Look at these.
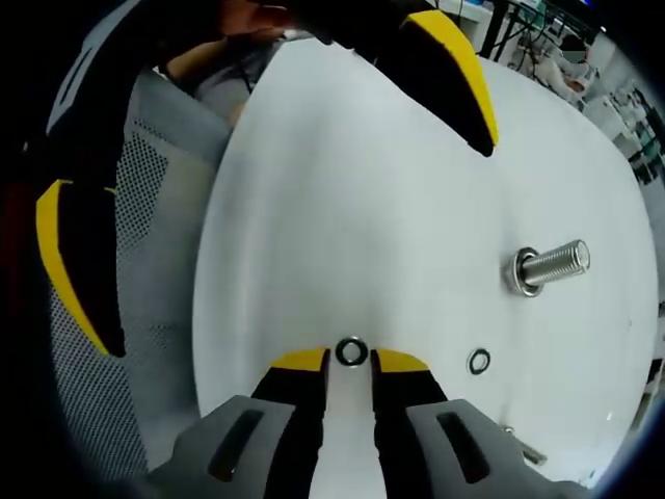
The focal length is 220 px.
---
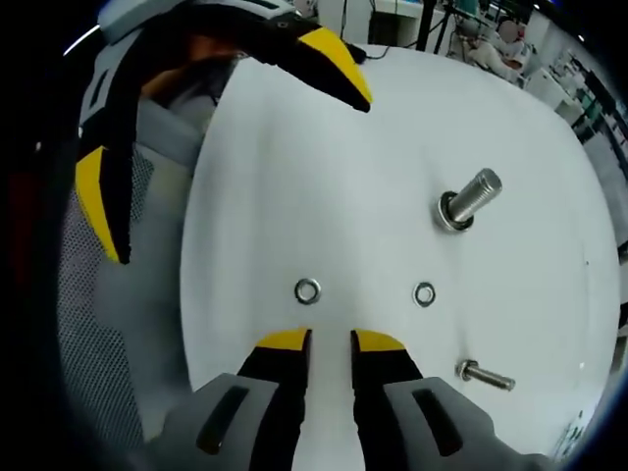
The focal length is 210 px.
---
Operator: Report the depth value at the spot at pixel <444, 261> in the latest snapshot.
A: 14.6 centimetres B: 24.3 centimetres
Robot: A
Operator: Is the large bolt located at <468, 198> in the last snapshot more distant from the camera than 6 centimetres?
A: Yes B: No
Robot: A
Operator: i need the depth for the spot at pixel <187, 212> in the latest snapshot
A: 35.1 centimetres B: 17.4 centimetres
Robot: B
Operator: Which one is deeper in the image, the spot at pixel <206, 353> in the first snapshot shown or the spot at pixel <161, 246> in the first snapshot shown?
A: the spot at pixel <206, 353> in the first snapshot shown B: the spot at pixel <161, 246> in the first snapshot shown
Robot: B
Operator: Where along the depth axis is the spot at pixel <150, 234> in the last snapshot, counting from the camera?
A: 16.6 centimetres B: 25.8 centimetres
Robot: A
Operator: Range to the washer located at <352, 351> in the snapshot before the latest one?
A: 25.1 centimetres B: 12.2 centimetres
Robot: B
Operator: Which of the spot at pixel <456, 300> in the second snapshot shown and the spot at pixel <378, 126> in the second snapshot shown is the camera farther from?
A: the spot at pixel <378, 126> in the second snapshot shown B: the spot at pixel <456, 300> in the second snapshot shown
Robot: A
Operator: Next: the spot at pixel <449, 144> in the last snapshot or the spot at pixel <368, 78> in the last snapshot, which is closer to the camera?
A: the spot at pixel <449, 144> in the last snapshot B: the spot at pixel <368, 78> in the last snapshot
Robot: A
